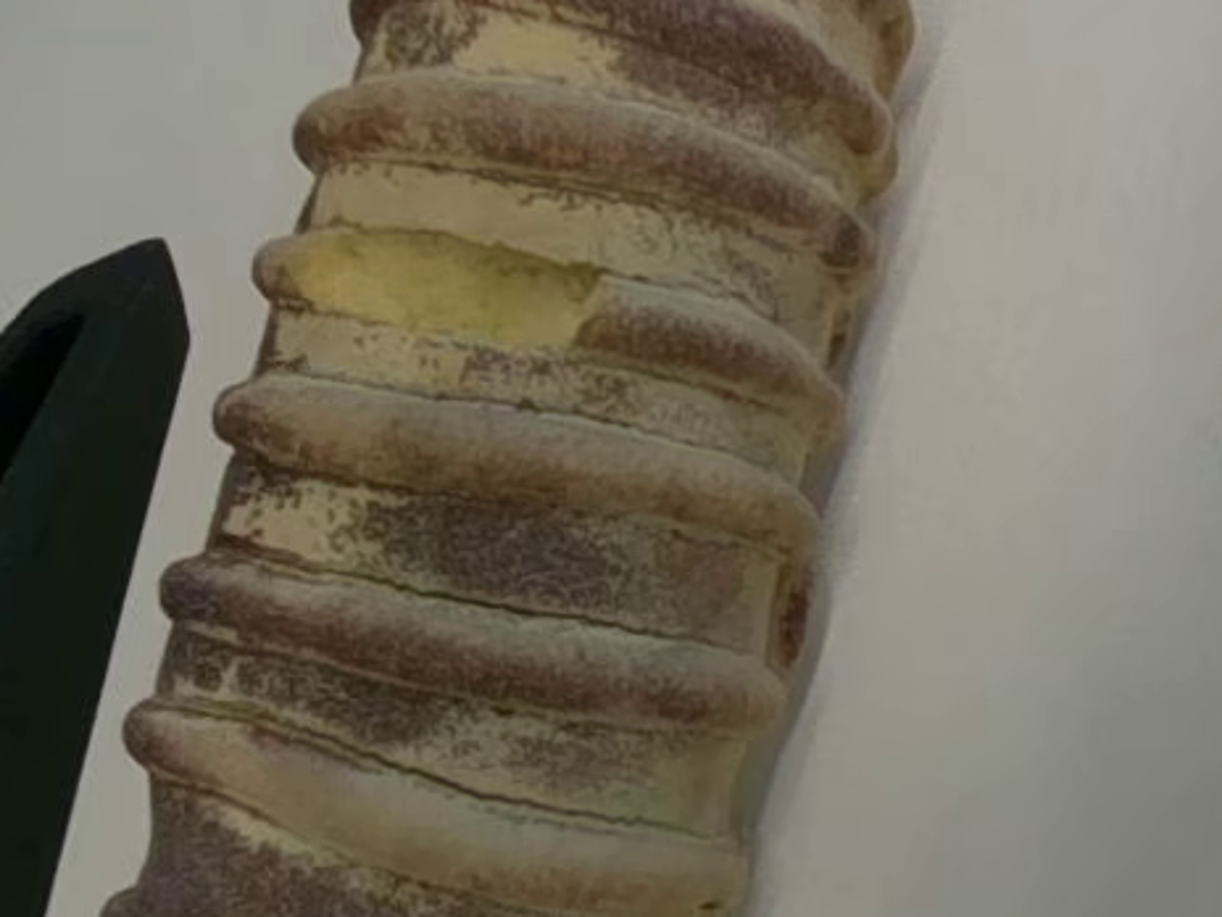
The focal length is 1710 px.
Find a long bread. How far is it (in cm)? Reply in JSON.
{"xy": [543, 501], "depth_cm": 16.4}
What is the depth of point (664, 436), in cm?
16.9
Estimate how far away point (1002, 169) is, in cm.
21.1
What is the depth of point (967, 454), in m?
0.205
